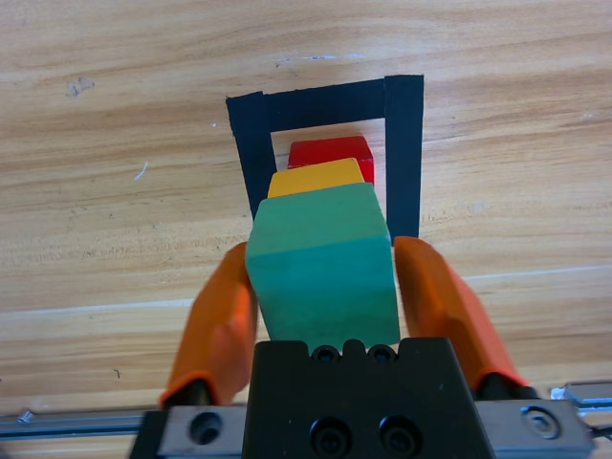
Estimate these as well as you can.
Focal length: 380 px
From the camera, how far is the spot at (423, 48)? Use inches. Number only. 7.2
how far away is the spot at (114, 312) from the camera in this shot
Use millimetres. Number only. 273
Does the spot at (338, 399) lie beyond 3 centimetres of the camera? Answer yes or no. Yes
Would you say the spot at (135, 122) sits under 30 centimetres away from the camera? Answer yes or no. Yes
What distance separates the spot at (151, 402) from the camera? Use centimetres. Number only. 32.2
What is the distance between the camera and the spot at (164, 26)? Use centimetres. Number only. 18.2
